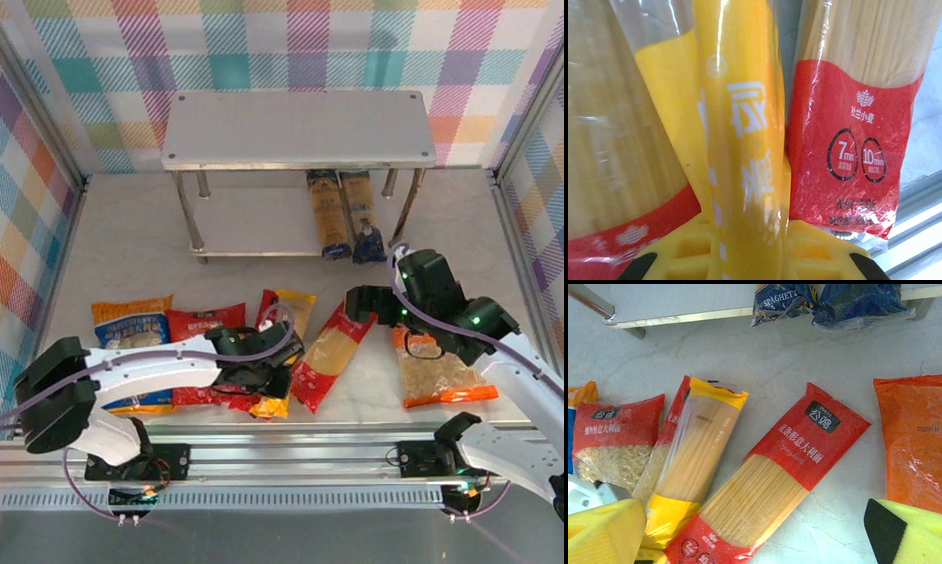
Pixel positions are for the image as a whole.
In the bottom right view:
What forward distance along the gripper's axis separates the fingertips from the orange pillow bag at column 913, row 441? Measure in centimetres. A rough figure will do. Roughly 12 centimetres ahead of the tips.
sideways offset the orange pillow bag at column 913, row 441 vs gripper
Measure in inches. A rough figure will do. Looks like 6 inches right.
